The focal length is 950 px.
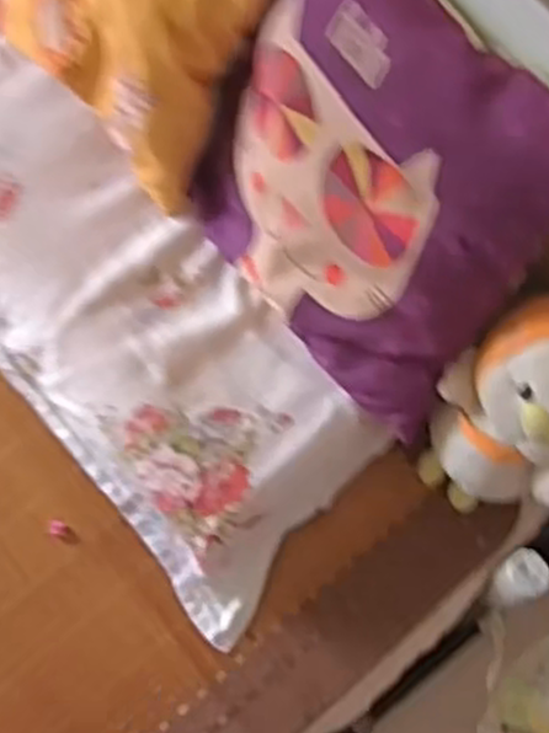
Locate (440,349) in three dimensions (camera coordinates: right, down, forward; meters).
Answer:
(0.136, -0.014, 0.781)

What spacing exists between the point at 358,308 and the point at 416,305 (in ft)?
0.18

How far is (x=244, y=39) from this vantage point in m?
0.83

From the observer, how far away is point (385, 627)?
896mm

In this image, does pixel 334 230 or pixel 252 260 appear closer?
pixel 334 230

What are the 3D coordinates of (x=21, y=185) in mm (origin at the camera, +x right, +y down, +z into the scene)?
(-254, -183, 946)

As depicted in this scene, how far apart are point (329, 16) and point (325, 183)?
0.13m

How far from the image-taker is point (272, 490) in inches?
34.01

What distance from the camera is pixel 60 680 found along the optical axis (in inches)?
34.62

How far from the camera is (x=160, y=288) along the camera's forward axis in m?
0.93

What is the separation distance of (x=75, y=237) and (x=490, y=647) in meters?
0.57

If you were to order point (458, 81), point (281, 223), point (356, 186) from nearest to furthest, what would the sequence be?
point (458, 81), point (356, 186), point (281, 223)

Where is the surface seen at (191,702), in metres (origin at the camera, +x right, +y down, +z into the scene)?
(-0.074, 0.300, 0.864)

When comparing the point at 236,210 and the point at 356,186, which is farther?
the point at 236,210

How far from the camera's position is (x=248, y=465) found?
857mm

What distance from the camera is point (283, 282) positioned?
2.789 feet

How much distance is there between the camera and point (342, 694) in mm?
871

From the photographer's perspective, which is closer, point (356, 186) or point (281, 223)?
point (356, 186)

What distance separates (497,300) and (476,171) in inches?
4.31

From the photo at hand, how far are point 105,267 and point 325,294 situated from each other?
230 millimetres

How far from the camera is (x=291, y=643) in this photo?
0.88 m

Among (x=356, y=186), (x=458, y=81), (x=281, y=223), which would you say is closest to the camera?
(x=458, y=81)

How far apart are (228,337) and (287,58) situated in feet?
0.87
